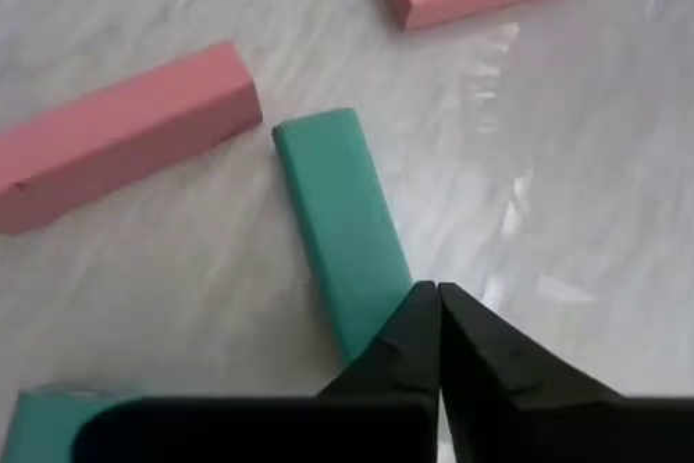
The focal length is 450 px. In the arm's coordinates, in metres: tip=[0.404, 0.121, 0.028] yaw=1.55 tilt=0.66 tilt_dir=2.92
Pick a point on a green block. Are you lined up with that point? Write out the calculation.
Green block: at (348, 230)
Going straight down, the gripper lands at: (407, 318)
Offset right in the picture ≈ -0.019 m
Offset up in the picture ≈ 0.020 m
Picture right, in the arm's axes = (cos(yaw), sin(yaw)) = (cos(1.55), sin(1.55)) = (0.021, 1.000)
Picture up, in the arm's axes = (-sin(yaw), cos(yaw)) = (-1.000, 0.021)
Move = offset right × picture right + offset up × picture up = -0.019 × (0.021, 1.000) + 0.020 × (-1.000, 0.021) = (-0.020, -0.019) m
Target = tip + move = (0.404, 0.121) + (-0.020, -0.019) = (0.384, 0.102) m
Length of the move = √((-0.020)² + (-0.019)²) = 0.028 m
Lined up (within 0.02 m)? 0.028 ≥ 0.02, so no
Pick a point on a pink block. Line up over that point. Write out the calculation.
Pink block: at (27, 173)
Going straight down, the gripper lands at: (407, 318)
Offset right in the picture ≈ -0.094 m
Offset up in the picture ≈ 0.028 m
Picture right, in the arm's axes = (cos(yaw), sin(yaw)) = (cos(1.55), sin(1.55)) = (0.021, 1.000)
Picture up, in the arm's axes = (-sin(yaw), cos(yaw)) = (-1.000, 0.021)
Move = offset right × picture right + offset up × picture up = -0.094 × (0.021, 1.000) + 0.028 × (-1.000, 0.021) = (-0.030, -0.093) m
Target = tip + move = (0.404, 0.121) + (-0.030, -0.093) = (0.374, 0.028) m
Length of the move = √((-0.030)² + (-0.093)²) = 0.098 m
Lined up before the move (within 0.02 m)? 0.098 ≥ 0.02, so no
